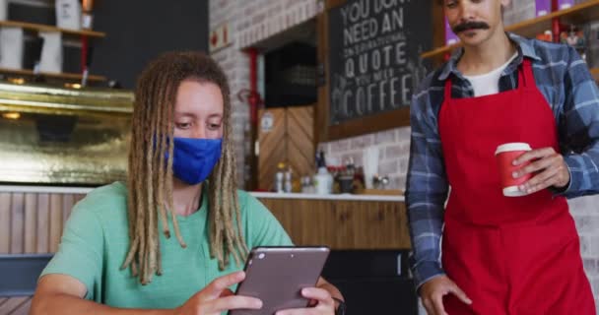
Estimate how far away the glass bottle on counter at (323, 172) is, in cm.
387.9
